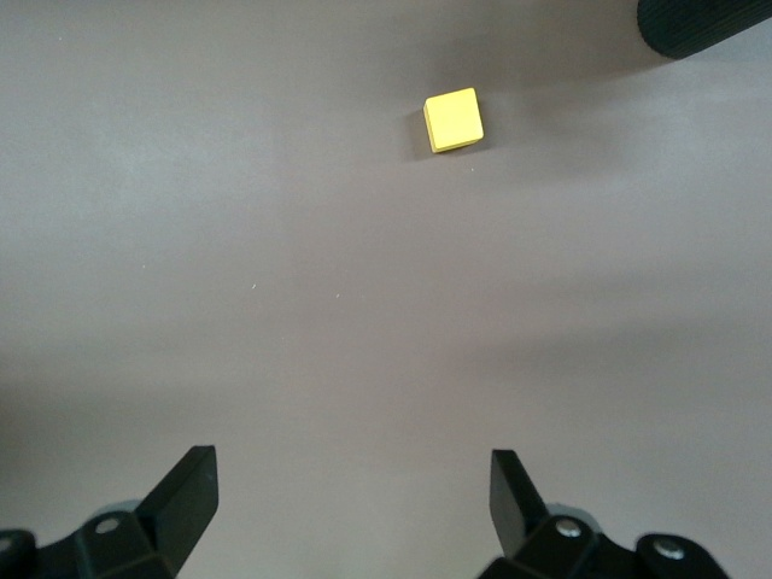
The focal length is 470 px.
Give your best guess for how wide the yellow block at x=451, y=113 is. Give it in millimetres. 52 mm
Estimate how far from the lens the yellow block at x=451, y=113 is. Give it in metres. Close to 0.459 m.
